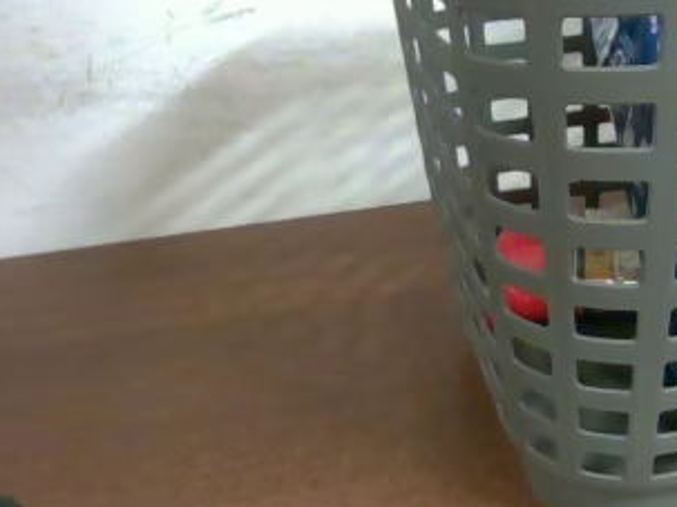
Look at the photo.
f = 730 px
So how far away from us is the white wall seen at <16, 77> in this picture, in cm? 58.2 centimeters
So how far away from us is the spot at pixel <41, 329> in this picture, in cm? 52.6 centimeters
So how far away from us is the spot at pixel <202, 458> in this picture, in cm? 38.0 centimeters
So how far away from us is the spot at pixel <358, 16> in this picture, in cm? 56.4 centimeters
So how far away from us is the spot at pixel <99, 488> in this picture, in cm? 37.3 centimeters
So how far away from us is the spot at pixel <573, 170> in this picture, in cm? 19.4 centimeters
